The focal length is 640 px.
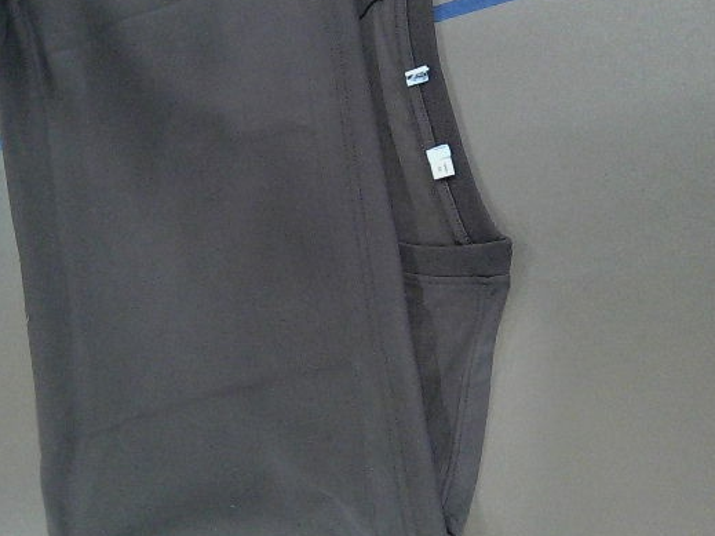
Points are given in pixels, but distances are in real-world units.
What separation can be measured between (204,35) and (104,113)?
0.10 meters

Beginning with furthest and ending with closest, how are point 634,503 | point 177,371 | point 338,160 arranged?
1. point 177,371
2. point 338,160
3. point 634,503

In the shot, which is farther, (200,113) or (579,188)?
(200,113)

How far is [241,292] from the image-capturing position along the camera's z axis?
40.8 centimetres

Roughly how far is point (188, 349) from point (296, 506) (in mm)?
121

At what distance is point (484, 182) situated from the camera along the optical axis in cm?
35.3

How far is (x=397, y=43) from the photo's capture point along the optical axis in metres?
0.37

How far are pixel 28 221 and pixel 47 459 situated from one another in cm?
17.8

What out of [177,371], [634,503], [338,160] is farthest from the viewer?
[177,371]

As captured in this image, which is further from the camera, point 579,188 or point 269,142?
point 269,142

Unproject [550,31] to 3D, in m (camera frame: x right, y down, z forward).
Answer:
(0.105, -0.129, 0.341)

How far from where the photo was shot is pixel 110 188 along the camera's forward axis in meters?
0.46

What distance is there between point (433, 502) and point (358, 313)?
0.11 meters

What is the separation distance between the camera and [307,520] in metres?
0.38

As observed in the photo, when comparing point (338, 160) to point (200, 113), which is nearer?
point (338, 160)

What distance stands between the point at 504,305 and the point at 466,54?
0.470 ft

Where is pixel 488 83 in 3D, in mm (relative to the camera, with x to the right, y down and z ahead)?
(73, -103, 353)

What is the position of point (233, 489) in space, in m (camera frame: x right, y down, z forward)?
(-0.077, 0.138, 0.402)

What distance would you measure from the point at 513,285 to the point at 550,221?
4.0 centimetres

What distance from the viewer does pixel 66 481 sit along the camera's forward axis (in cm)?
45.6

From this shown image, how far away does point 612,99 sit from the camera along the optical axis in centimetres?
32.8

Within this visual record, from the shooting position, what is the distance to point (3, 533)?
48.2 centimetres

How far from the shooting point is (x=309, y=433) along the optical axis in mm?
385
